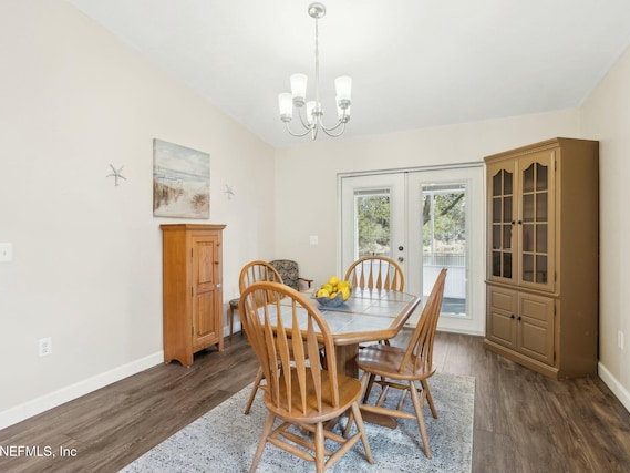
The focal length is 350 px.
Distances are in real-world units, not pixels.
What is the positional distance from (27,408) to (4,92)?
1957 millimetres

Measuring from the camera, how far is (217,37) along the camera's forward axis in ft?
8.99

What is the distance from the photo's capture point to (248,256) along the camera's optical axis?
14.2 ft

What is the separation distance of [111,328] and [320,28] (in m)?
2.79

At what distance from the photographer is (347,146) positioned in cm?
449

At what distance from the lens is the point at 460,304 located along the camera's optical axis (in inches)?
159

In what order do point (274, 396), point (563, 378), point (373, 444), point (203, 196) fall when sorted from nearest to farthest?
point (274, 396) < point (373, 444) < point (563, 378) < point (203, 196)

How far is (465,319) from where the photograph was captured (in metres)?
4.01

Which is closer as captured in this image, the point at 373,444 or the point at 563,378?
the point at 373,444

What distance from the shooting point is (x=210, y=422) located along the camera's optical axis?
213 centimetres

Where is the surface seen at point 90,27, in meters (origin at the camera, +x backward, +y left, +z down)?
(-2.57, 1.66, -1.55)

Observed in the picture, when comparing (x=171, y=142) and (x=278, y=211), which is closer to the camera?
(x=171, y=142)

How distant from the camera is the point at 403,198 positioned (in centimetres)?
424

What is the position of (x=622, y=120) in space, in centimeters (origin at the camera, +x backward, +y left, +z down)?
(-247, -213, -81)

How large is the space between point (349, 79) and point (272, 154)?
109 inches

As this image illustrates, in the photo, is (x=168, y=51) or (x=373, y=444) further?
(x=168, y=51)

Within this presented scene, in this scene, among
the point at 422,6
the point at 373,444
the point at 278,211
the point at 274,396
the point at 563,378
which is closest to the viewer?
the point at 274,396

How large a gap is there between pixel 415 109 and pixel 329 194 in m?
1.48

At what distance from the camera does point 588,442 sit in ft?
6.41

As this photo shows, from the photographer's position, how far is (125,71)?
2834 millimetres

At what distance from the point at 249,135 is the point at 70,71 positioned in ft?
7.02

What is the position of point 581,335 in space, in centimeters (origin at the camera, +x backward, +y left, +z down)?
(-282, -211, 78)

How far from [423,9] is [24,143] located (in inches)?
107
